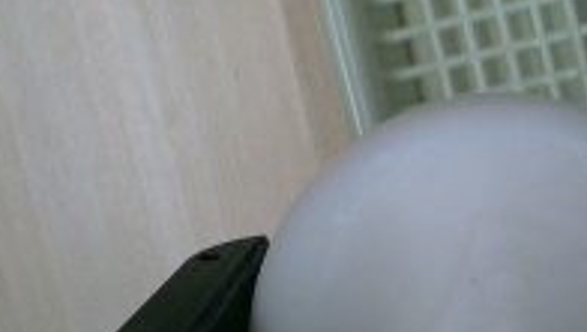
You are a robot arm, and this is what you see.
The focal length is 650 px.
the desk seen at (13, 97) depth value - 195mm
less depth (point (489, 291) vs point (70, 276)) - Point (489, 291)
camera depth of point (10, 291) - 193mm
point (199, 82) depth (from camera) - 187mm
point (501, 207) distance from viewpoint - 68mm
depth of point (555, 52) - 159mm
